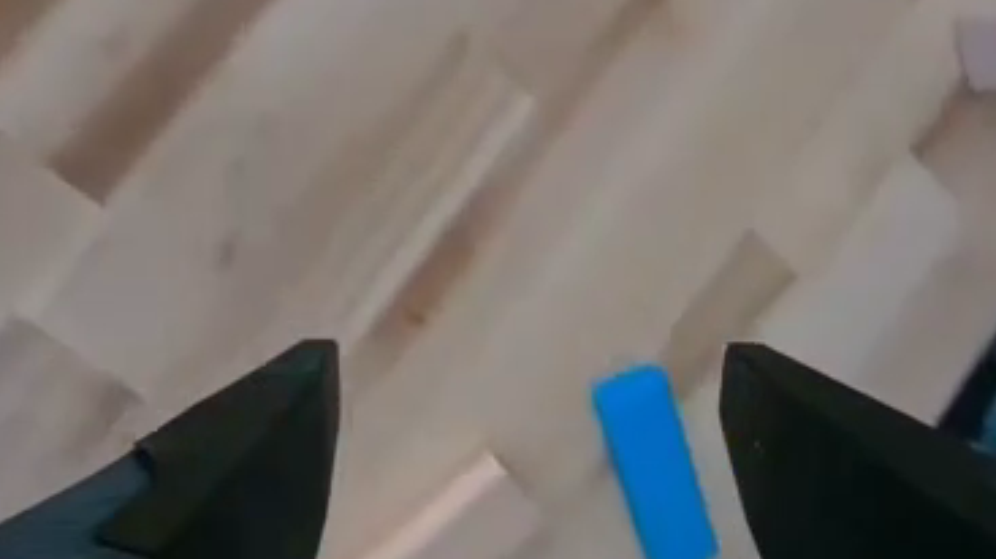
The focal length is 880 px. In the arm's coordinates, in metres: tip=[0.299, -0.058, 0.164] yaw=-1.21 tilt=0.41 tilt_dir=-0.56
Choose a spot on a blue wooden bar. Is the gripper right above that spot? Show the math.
Blue wooden bar: at (649, 470)
Spot straight below the gripper: (317, 236)
Offset right in the picture ≈ 0.116 m
Offset up in the picture ≈ -0.089 m
Picture right, in the arm's axes = (cos(yaw), sin(yaw)) = (cos(-1.21), sin(-1.21)) = (0.353, -0.936)
Picture up, in the arm's axes = (-sin(yaw), cos(yaw)) = (0.936, 0.353)
Move = offset right · picture right + offset up · picture up = 0.116 · (0.353, -0.936) + (-0.089) · (0.936, 0.353) = (-0.042, -0.140) m
New position = tip + move = (0.299, -0.058) + (-0.042, -0.140) = (0.257, -0.198) m
Distance to move = √((-0.042)² + (-0.140)²) = 0.146 m
Lined up (within 0.02 m)? 0.146 ≥ 0.02, so no
